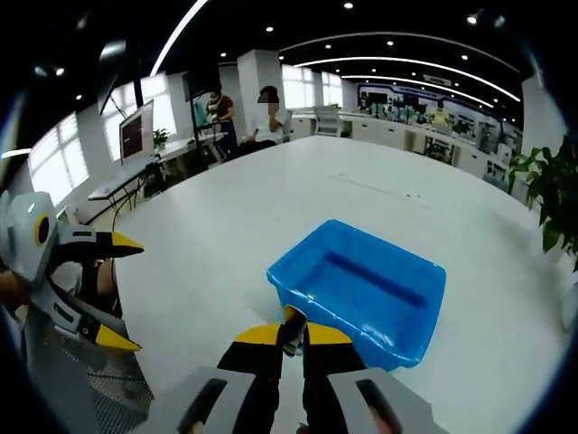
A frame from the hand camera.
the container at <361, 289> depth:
0.21 metres
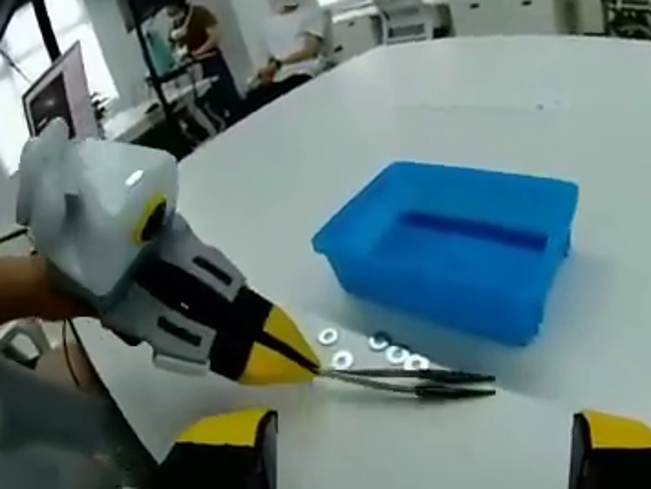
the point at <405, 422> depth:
0.21 metres
